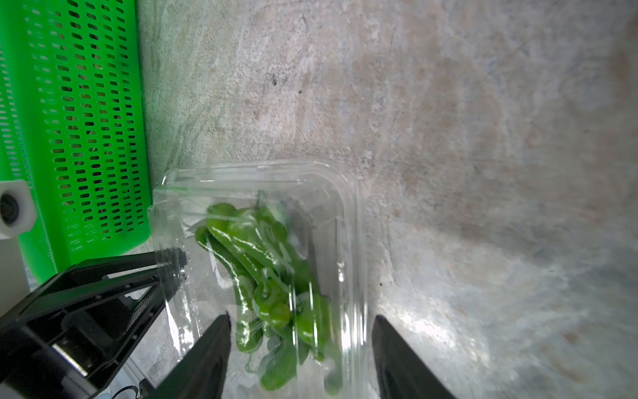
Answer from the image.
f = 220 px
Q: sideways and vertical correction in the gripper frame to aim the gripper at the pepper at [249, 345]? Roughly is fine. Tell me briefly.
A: It's 0.04 m left and 0.06 m down.
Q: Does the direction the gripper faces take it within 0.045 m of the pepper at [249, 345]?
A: no
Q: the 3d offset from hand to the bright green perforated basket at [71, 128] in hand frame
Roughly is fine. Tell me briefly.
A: That's 0.20 m left, 0.05 m up and 0.13 m forward.
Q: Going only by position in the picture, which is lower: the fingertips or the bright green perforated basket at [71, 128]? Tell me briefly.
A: The fingertips are lower in the picture.
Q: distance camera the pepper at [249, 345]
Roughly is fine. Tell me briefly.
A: Looks like 0.15 m.
